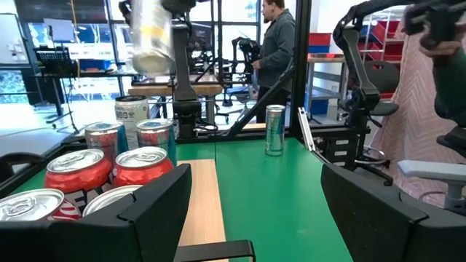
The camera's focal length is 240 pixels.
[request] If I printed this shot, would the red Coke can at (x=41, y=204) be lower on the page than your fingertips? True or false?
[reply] True
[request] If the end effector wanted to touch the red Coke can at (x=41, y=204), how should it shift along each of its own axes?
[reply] 16.3 centimetres to the left, 6.0 centimetres down, 5.6 centimetres forward
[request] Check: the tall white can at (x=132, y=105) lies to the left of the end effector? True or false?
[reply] True
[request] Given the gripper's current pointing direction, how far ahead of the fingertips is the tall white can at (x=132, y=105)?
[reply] About 30.3 centimetres
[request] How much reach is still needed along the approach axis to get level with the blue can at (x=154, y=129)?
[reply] About 22.0 centimetres
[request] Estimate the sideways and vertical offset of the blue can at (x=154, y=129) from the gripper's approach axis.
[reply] 12.6 centimetres to the left, 5.5 centimetres down
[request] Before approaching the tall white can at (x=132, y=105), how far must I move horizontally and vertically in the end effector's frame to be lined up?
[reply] 19.1 centimetres to the left, 3.8 centimetres down
